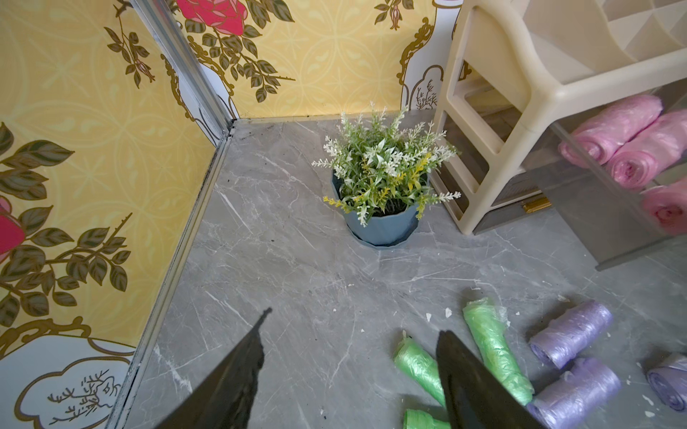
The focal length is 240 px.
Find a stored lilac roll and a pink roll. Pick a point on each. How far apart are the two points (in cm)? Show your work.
Stored lilac roll: pixel (571, 333), depth ≈ 29.7 cm
Pink roll: pixel (602, 134), depth ≈ 23.2 cm
Difference in the image plane ≈ 21.4 cm
Depth difference = 29.7 − 23.2 = 6.5 cm
Distance = √(difference in the image plane² + depth difference²) = √(21.4² + 6.5²) = 22.4 cm
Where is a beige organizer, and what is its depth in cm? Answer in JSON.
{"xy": [566, 55], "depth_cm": 25.7}
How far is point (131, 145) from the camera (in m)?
0.41
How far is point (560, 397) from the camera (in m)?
0.27
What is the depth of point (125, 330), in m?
0.39
